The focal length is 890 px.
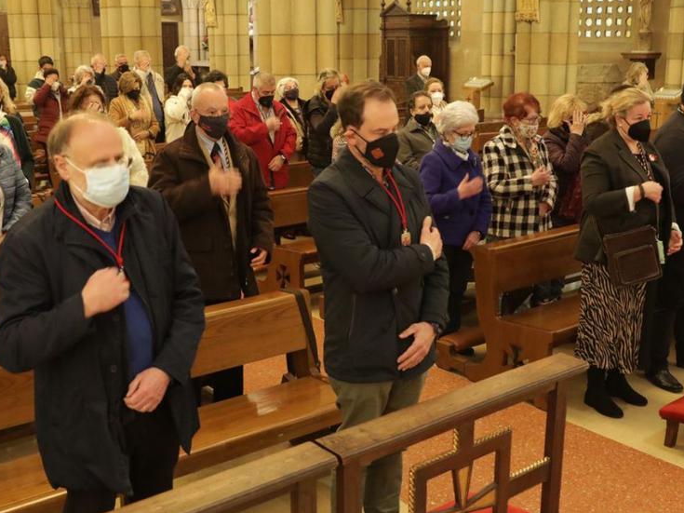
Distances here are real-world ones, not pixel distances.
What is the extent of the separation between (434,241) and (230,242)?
1.43 m

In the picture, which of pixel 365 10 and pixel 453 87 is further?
pixel 453 87

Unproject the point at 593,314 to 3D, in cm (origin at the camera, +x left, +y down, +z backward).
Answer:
(-133, 30, -475)

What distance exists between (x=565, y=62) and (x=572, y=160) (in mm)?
8989

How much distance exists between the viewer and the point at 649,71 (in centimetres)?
1825

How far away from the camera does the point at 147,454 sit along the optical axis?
266 cm

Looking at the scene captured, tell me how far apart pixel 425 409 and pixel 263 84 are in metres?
5.02

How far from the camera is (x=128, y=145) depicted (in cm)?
423

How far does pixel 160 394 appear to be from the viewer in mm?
2492

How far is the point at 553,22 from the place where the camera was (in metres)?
14.3

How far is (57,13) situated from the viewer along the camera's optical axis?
19394mm

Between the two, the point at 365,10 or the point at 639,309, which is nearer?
the point at 639,309

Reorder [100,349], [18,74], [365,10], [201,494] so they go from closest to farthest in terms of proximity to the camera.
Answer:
[201,494] < [100,349] < [365,10] < [18,74]

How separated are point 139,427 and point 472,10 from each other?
62.6ft

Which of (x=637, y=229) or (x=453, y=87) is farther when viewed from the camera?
(x=453, y=87)

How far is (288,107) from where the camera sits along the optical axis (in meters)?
8.26

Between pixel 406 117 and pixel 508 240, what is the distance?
7.24 meters

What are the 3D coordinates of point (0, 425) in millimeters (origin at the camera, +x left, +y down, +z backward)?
(1357, 673, -3538)

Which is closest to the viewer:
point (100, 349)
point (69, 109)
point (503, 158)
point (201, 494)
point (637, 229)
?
point (201, 494)

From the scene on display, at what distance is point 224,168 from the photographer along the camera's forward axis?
4163mm

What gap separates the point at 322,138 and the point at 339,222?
5.00 metres

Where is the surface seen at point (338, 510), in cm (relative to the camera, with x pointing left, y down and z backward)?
(1, 66, -235)

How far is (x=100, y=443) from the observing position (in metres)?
2.43
